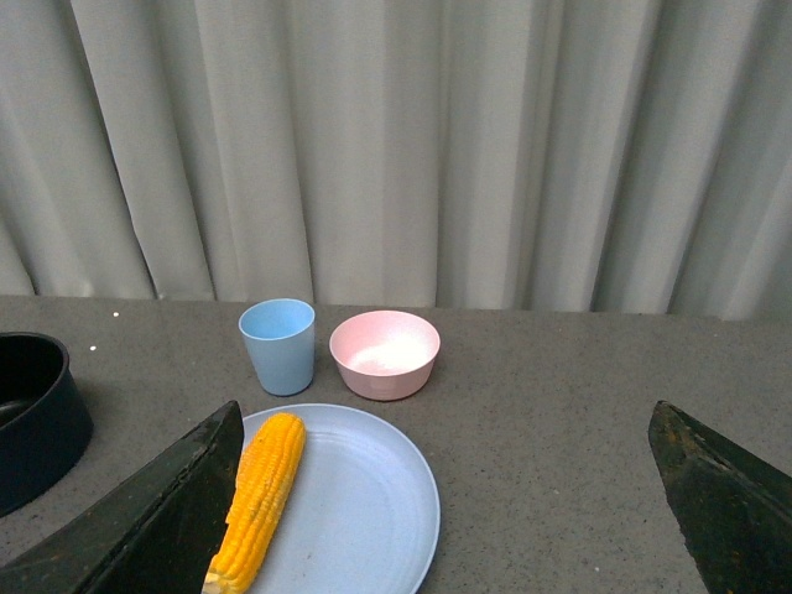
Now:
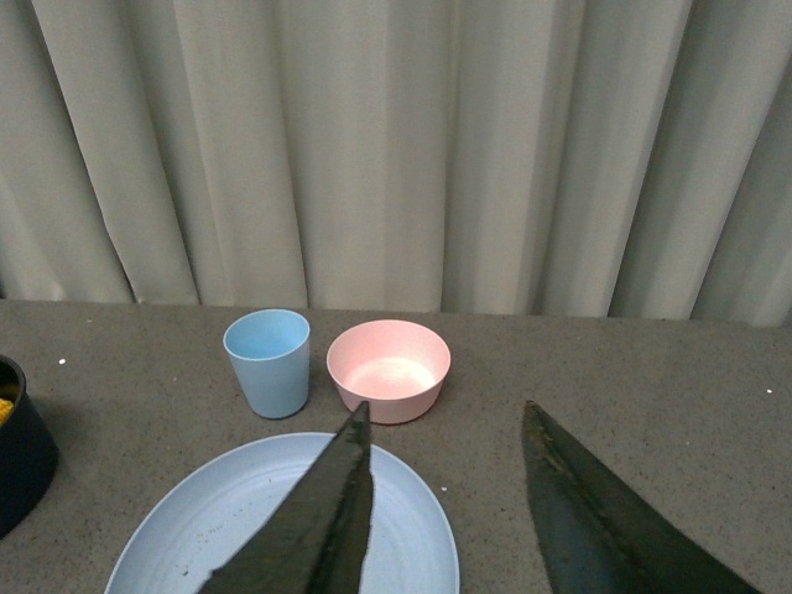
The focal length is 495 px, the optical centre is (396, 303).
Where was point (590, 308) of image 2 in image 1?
[573, 304]
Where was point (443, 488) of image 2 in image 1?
[431, 453]
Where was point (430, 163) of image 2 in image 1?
[423, 171]
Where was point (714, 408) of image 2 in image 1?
[679, 390]
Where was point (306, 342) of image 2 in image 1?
[311, 326]
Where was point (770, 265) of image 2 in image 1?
[736, 263]
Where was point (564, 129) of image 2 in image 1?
[545, 140]
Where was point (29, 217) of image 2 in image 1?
[65, 219]
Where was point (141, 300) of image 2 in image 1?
[162, 296]
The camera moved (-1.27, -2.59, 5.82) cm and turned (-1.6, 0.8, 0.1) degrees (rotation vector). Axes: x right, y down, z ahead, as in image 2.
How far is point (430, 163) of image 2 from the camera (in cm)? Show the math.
Match in image 1: (423, 171)
Lens distortion: small
Corrected for the turn = (423, 171) rotated by (1.6, -0.8, -0.1) degrees = (416, 156)
Shift in x = 416 − 430 = -14 px
Pixels from centre = 416 − 396 = 20 px
Depth = (focal length × move right − pixels from centre × move ahead) ÷ shift = (495 × (-1.27) − 20 × 5.82) ÷ (-14) = (-628.65 − 116.4) ÷ (-14) = -745.05 ÷ (-14) = 53.2 cm
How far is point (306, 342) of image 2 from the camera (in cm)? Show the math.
Match in image 1: (311, 326)
Lens distortion: small
Corrected for the turn = (311, 326) rotated by (1.6, -0.8, -0.1) degrees = (304, 312)
Shift in y = 312 − 342 = -30 px
Pixels from centre = 312 − 303 = 9 px
Depth = (focal length × move down − pixels from centre × move ahead) ÷ shift = (495 × (-2.59) − 9 × 5.82) ÷ (-30) = (-1282.05 − 52.38) ÷ (-30) = -1334.43 ÷ (-30) = 44.5 cm
